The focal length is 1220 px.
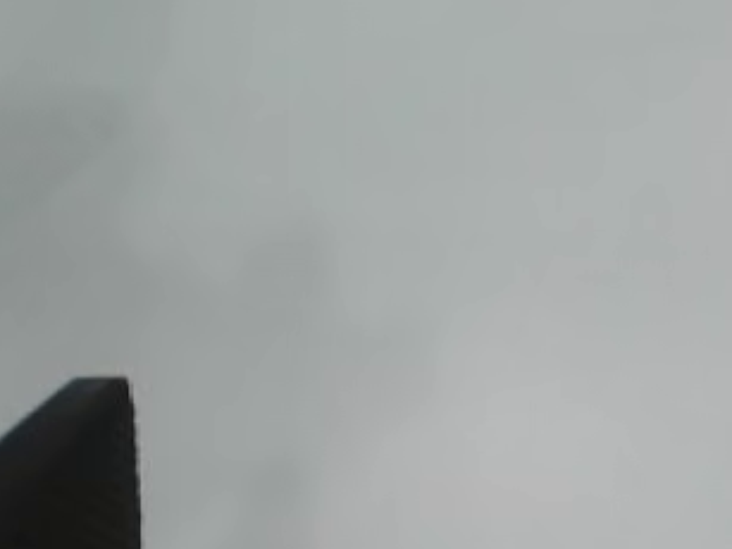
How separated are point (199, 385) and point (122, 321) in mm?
34

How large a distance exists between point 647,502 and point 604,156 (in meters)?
0.123

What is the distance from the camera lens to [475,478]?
1.109ft

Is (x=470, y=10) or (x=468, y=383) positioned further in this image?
(x=470, y=10)

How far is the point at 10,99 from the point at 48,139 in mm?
25

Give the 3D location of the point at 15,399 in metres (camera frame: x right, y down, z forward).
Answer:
(-0.099, 0.035, 0.358)

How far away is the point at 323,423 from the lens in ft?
1.147

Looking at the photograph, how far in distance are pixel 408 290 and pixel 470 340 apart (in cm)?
2.6

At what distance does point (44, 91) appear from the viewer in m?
0.430

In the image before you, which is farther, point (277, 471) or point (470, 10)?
point (470, 10)

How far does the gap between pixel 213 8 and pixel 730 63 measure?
0.628 feet

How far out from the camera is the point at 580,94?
0.422m

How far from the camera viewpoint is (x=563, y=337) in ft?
1.193

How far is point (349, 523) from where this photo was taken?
332mm

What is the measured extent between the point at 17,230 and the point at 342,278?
0.343 ft

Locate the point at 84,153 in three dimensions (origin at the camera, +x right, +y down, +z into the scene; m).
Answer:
(-0.094, -0.041, 0.412)

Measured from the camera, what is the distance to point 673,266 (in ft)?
1.237

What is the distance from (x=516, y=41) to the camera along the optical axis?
439 millimetres

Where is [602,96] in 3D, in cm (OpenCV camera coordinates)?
(8.3, -6.2, 42.0)

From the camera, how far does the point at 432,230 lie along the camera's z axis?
0.388 meters
